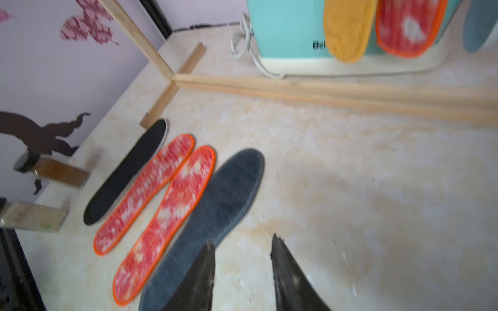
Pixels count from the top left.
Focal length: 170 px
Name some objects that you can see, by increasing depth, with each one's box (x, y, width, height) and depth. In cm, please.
1. red orange shoe insole: [376, 0, 71, 58], 18.1 cm
2. wooden rack: [99, 0, 399, 129], 22.6 cm
3. dark gray shoe insole: [139, 149, 125, 162], 25.6 cm
4. teal white sewing machine: [247, 0, 214, 76], 27.3 cm
5. red orange shoe insole: [113, 146, 103, 160], 29.0 cm
6. white power cord: [230, 13, 55, 66], 30.6 cm
7. red orange shoe insole: [93, 134, 102, 122], 33.0 cm
8. small glass bottle: [14, 149, 76, 39], 34.8 cm
9. dark gray shoe insole: [83, 119, 84, 106], 37.7 cm

